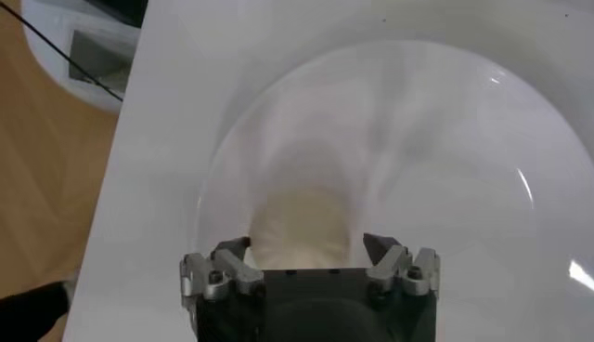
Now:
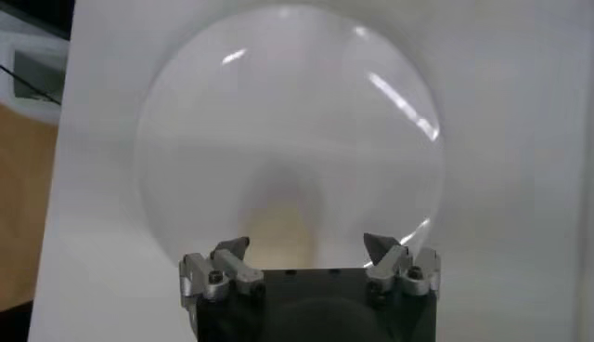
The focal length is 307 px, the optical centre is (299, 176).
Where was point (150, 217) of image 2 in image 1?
hidden
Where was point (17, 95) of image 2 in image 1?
[71, 77]
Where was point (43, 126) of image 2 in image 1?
[92, 107]
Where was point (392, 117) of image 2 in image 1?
[533, 199]
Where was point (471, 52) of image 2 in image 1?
out of view
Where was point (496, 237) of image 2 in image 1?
out of view
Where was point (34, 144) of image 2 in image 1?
[82, 124]
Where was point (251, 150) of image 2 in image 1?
[340, 217]
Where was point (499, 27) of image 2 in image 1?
out of view
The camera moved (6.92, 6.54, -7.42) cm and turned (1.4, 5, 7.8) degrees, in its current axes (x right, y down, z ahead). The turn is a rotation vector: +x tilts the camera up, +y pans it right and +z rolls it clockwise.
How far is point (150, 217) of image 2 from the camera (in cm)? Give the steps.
Same point in image 1: hidden, so can't triangulate
Depth by eye ≈ 32.0 cm
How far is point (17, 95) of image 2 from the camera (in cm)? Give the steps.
Same point in image 1: (71, 77)
Lens distortion: small
Without the rotation = (71, 77) rotated by (-1.4, -5, -7.8) degrees = (16, 114)
Disparity in y = 114 - 95 = 19 px
Pixels from centre = 114 - 176 = -62 px
Depth = (focal length * move down - pixels from centre * move ahead) / disparity = (307 * 6.54 - (-62) * (-7.42)) / 19 = (2007.78 - 460.04) / 19 = 1547.74 / 19 = 81.5 cm
